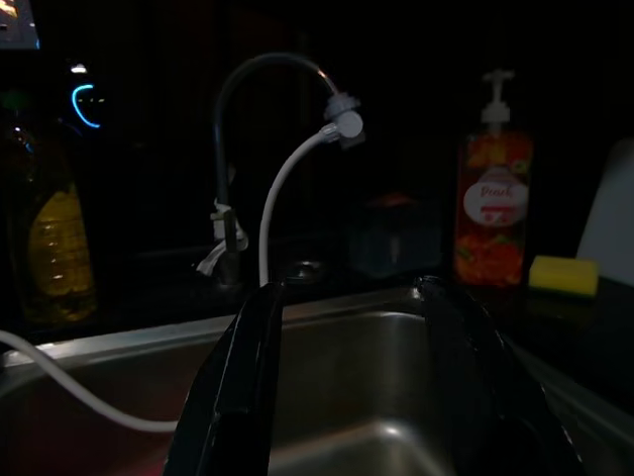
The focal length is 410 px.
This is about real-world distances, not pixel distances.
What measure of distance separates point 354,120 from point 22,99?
0.348 metres

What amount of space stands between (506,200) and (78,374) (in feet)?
1.729

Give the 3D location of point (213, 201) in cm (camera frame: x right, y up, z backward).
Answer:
(-14.1, 5.0, -55.2)

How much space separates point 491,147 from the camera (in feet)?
1.583

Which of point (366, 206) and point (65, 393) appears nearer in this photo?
point (65, 393)

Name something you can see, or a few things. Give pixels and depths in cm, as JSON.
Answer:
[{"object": "faucet", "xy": [221, 156], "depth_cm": 48.9}]

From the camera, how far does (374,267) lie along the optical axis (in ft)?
1.889

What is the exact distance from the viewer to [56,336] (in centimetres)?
45.1

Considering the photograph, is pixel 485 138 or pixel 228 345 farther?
pixel 485 138

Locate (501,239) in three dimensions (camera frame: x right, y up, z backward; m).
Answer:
(0.229, -0.001, -0.498)

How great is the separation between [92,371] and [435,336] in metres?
0.463

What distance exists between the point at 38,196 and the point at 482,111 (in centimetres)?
53.0

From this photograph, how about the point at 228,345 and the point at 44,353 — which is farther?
the point at 44,353

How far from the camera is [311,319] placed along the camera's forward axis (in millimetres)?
519

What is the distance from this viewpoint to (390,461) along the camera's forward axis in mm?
512

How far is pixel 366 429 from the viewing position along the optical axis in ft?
1.773

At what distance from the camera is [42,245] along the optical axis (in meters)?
0.463

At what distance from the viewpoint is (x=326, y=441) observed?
0.532 meters
